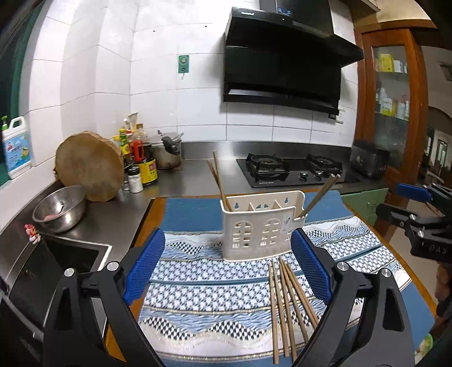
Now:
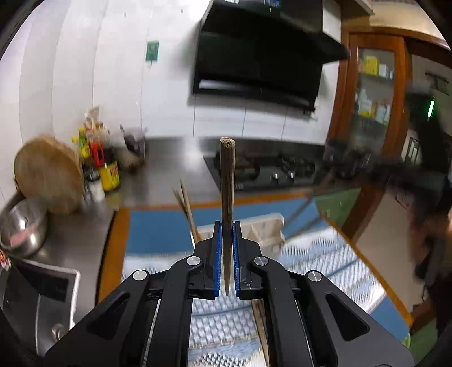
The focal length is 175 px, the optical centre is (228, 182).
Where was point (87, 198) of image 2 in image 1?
[125, 189]
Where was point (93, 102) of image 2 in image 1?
[131, 110]
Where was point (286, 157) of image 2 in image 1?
[314, 158]
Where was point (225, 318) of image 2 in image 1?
[247, 287]
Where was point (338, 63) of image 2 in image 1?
[356, 65]
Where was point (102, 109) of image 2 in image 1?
[140, 116]
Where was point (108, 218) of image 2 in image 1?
[145, 206]
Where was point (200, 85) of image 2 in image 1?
[230, 93]
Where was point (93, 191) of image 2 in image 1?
[132, 183]
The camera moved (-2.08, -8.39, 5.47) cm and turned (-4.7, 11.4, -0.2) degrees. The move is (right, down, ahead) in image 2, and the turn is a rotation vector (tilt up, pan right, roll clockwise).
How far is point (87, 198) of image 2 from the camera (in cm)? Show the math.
In image 1: (125, 189)
Lens distortion: too large to triangulate
Depth by eye ≈ 55.2 cm
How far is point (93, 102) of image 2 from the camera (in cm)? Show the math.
In image 1: (131, 110)
Lens distortion: too large to triangulate
Depth by eye ≈ 72.3 cm
